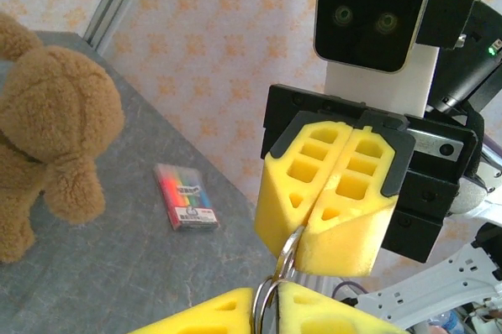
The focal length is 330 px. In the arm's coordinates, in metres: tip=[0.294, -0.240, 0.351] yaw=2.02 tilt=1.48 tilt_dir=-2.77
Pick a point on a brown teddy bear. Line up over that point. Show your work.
Brown teddy bear: pixel (60, 105)
Spot straight below the gripper: below the picture
Gap right in the picture ≈ -0.127 m
Gap up in the picture ≈ 0.225 m
Picture right, in the arm's axes = (cos(yaw), sin(yaw)) = (cos(2.02), sin(2.02)) = (-0.434, 0.901)
Picture up, in the arm's axes = (-sin(yaw), cos(yaw)) = (-0.901, -0.434)
Move = gap right × picture right + gap up × picture up = -0.127 × (-0.434, 0.901) + 0.225 × (-0.901, -0.434) = (-0.148, -0.212) m
Goal = tip + move = (0.294, -0.240) + (-0.148, -0.212) = (0.146, -0.452) m
Distance to move = √((-0.148)² + (-0.212)²) = 0.259 m
Lined up before moving (within 0.02 m)? 0.259 ≥ 0.02, so no
